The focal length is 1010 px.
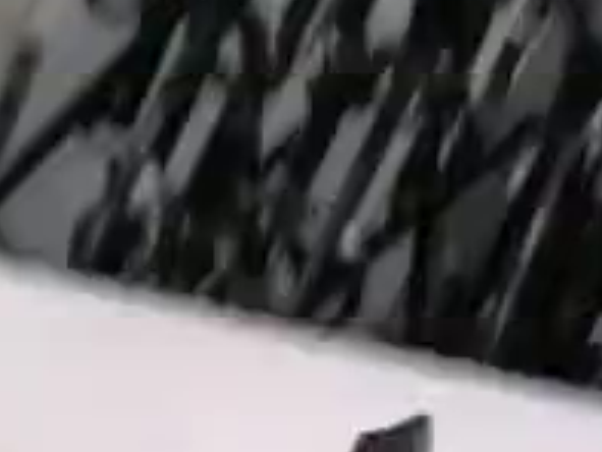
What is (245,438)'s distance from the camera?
47.5cm

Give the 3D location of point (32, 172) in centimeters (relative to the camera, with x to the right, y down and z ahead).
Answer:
(-30.7, -6.3, 125.7)

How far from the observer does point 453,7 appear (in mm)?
1190

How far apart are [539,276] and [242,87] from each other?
56.7cm

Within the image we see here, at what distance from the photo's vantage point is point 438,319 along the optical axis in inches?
56.02

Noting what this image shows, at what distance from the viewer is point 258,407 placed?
19.97 inches

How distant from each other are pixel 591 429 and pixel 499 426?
98 mm

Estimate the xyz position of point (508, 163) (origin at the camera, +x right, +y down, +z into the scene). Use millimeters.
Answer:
(299, -89, 1419)

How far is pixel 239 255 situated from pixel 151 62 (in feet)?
0.78

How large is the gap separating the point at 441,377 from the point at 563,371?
2.597 feet

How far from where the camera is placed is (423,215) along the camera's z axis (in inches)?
54.30

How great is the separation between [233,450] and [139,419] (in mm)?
44

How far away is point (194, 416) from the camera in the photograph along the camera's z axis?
473mm

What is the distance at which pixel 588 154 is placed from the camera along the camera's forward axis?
1.37 metres

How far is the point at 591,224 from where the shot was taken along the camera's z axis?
138.1 centimetres

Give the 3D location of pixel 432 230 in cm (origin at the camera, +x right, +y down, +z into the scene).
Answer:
(18.5, 0.7, 139.0)

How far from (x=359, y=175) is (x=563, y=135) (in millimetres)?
311

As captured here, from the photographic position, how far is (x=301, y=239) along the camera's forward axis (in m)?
1.20
